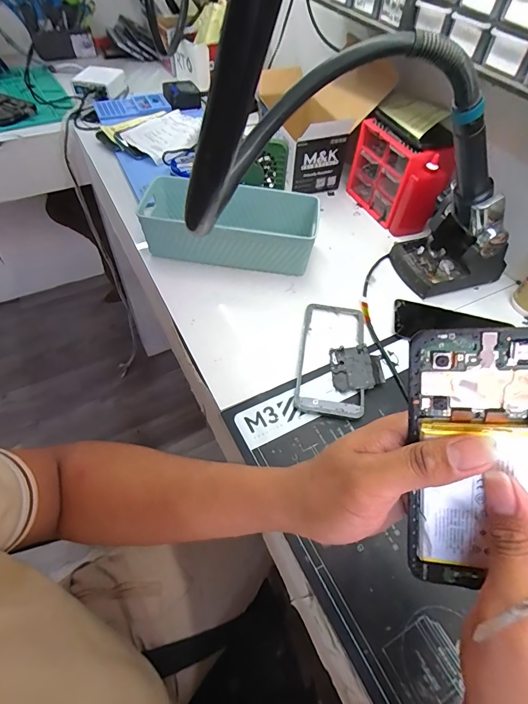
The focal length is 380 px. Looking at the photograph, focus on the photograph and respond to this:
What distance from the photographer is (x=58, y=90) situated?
0.76m

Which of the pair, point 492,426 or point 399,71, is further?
point 399,71

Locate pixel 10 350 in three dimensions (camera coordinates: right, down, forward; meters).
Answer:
(-0.914, -0.007, 1.371)

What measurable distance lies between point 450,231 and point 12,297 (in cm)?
143.9

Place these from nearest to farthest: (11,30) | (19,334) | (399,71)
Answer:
(399,71), (11,30), (19,334)

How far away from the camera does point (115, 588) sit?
0.47 m

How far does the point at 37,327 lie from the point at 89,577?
1.19 m

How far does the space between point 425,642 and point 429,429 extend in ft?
0.69

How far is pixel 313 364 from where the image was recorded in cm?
45.9

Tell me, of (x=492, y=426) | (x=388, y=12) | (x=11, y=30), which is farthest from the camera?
(x=11, y=30)

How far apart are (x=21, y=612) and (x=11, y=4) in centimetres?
103.1

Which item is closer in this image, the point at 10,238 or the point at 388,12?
the point at 388,12

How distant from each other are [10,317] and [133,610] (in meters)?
1.28

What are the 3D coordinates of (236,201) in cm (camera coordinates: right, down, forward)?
(-3.8, -20.6, 52.3)

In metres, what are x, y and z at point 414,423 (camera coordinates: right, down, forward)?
(0.084, 0.040, 0.212)

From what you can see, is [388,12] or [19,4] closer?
[388,12]

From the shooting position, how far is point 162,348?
1347 millimetres

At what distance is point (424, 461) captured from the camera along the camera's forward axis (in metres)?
0.20

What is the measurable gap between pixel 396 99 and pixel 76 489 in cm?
66.8

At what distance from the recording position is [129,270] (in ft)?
3.29

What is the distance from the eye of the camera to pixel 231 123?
6.09 inches

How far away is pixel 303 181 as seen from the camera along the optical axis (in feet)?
2.13

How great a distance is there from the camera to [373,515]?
0.20 meters
